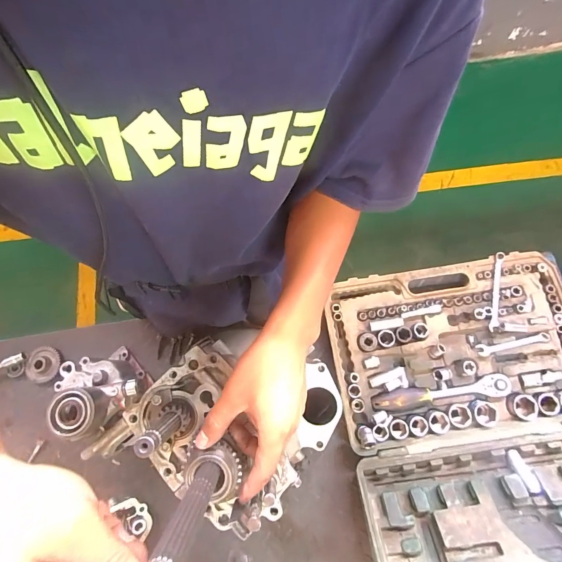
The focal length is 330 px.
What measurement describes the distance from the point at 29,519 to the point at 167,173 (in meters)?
0.228

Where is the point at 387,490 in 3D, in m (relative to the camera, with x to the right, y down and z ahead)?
(0.188, 0.373, 0.576)

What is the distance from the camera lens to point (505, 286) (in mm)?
663

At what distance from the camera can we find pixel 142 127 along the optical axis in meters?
0.210

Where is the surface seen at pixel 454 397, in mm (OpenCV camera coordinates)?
(328, 222, 622)

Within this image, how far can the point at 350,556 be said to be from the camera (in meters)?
0.586

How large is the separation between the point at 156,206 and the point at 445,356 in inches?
22.80

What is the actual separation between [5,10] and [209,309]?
0.364 m

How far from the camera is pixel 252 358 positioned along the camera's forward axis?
0.294 meters

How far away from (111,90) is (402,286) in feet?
1.955

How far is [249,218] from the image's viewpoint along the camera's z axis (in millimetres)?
317

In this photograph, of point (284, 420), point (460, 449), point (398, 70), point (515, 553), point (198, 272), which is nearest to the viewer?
point (398, 70)

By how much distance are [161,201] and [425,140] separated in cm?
24.0

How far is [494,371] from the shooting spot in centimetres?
61.3

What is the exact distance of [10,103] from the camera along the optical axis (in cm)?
18.6

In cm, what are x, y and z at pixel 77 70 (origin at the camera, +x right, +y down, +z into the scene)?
(-10.9, -11.2, 17.5)

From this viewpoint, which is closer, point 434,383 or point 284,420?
point 284,420

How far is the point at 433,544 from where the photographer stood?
524 millimetres

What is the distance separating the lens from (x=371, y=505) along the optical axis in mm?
548

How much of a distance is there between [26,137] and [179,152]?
0.302 ft

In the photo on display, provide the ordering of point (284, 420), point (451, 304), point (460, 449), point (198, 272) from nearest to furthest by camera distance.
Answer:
point (284, 420) < point (198, 272) < point (460, 449) < point (451, 304)

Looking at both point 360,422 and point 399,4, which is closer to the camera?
point 399,4

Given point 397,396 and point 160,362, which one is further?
point 160,362
